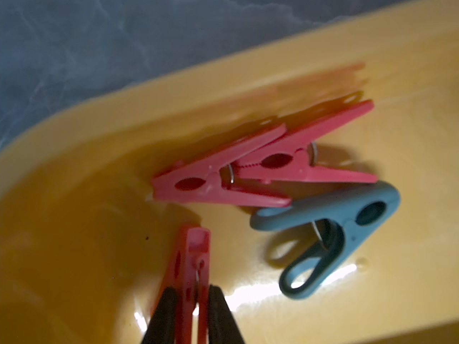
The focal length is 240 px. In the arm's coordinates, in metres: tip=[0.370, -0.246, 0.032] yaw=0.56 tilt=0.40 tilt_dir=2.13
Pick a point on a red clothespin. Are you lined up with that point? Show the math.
Red clothespin: pixel (279, 161)
Spot straight below the gripper: (196, 298)
Offset right in the image ≈ 0.035 m
Offset up in the image ≈ 0.051 m
Image right, in the arm's axes = (cos(yaw), sin(yaw)) = (cos(0.56), sin(0.56)) = (0.847, 0.531)
Image up, in the arm's axes = (-sin(yaw), cos(yaw)) = (-0.531, 0.847)
Move = offset right × image right + offset up × image up = 0.035 × (0.847, 0.531) + 0.051 × (-0.531, 0.847) = (0.003, 0.062) m
New position = tip + move = (0.370, -0.246) + (0.003, 0.062) = (0.373, -0.184) m
Length of the move = √(0.003² + 0.062²) = 0.062 m
Lined up (within 0.02 m)? 0.062 ≥ 0.02, so no
